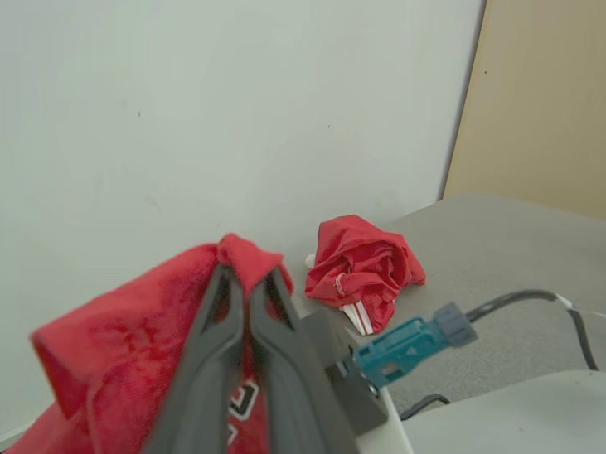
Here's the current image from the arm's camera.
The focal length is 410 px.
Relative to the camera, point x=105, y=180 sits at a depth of 65.1 cm.
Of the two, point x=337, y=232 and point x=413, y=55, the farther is point x=413, y=55.
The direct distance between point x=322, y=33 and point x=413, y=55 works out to 47.1 cm.
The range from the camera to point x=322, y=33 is 98.1 cm.
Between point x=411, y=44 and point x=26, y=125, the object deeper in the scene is point x=411, y=44.
